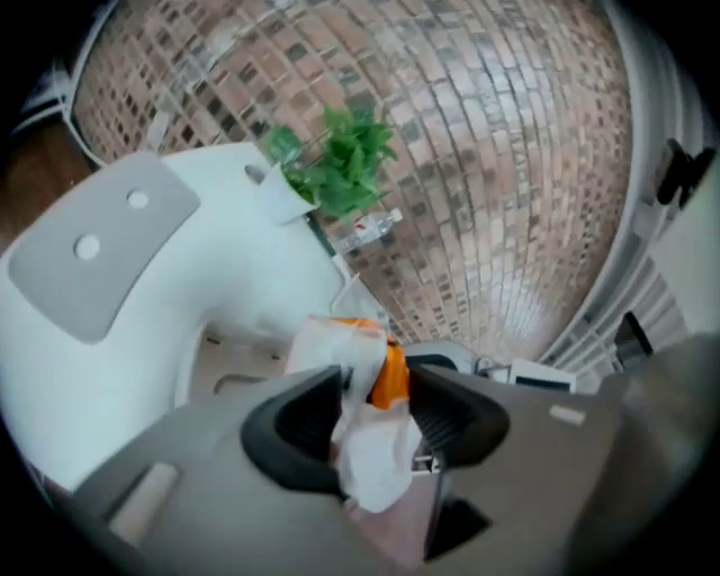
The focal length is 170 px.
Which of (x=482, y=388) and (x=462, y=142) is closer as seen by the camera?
(x=482, y=388)

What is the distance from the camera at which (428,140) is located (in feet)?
1.047

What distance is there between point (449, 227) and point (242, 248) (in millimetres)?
528

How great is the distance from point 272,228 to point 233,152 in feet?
0.648

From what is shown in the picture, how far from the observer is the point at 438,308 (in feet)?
2.404

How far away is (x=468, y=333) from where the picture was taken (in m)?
0.925

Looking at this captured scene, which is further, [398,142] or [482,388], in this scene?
[398,142]

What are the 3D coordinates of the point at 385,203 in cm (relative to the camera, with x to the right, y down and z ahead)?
(5.7, -22.2, 42.6)

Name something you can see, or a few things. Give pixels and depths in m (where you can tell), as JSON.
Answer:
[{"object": "orange pack", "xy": [389, 376]}, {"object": "pale shallow container", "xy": [237, 359], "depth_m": 0.152}, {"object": "white tissue", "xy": [370, 456]}]

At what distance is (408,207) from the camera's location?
43.7cm

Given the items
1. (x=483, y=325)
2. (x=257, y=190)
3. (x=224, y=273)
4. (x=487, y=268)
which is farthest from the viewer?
(x=483, y=325)

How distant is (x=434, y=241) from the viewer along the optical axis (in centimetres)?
50.8

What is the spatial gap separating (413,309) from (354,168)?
617 mm

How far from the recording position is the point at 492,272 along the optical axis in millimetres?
609

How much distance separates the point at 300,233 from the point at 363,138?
234 mm

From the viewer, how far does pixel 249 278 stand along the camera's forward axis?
207mm

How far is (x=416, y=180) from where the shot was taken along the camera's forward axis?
38.8cm

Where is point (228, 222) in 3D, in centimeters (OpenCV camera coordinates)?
(-19.6, -9.3, 19.9)
